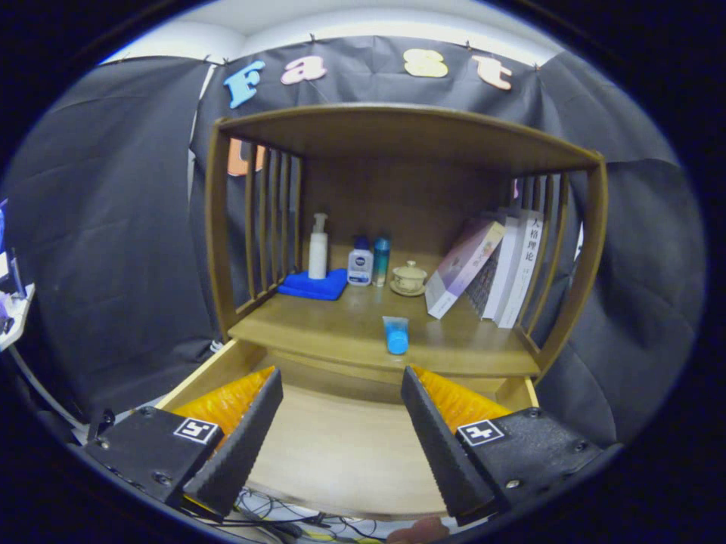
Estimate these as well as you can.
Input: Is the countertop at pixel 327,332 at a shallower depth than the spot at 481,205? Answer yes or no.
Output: yes
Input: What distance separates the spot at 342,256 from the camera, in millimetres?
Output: Roughly 625mm from the viewpoint.
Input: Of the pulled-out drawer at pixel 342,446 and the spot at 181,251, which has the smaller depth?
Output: The pulled-out drawer at pixel 342,446.
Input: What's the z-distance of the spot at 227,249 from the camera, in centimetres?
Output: Its depth is about 31.9cm.
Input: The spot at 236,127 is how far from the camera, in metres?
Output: Maybe 0.259m.
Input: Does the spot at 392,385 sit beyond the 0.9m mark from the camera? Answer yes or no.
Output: no
